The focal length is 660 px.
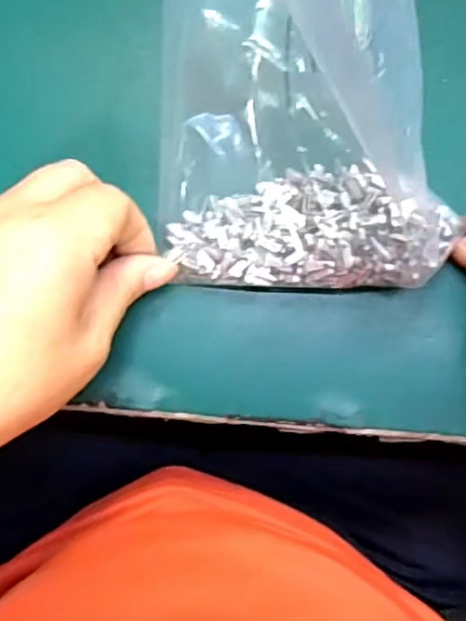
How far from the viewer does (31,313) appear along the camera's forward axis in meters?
0.205

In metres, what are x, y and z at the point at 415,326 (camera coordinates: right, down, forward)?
(0.078, 0.007, 0.282)

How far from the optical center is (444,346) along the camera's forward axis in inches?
11.10

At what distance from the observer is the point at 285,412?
0.913 ft

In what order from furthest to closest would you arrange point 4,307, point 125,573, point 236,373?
1. point 236,373
2. point 125,573
3. point 4,307

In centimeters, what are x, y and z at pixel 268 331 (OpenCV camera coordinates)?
(1.5, 0.9, 28.2)

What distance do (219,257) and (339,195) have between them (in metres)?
0.057

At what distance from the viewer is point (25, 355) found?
0.206 m

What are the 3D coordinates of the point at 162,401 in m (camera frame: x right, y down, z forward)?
(-0.029, 0.037, 0.275)

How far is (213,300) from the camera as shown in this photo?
11.10 inches

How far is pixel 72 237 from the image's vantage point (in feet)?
0.693

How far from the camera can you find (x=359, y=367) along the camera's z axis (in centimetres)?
27.9

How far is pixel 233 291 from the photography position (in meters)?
0.283

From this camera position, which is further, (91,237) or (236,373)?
(236,373)

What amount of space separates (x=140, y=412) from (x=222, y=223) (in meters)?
0.085

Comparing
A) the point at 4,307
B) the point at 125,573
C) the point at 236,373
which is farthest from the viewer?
the point at 236,373

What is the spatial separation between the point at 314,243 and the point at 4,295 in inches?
4.85

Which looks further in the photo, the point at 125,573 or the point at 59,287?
the point at 125,573

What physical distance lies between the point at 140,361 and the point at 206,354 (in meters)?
0.027

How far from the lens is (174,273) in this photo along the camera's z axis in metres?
0.266

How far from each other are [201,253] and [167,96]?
64mm
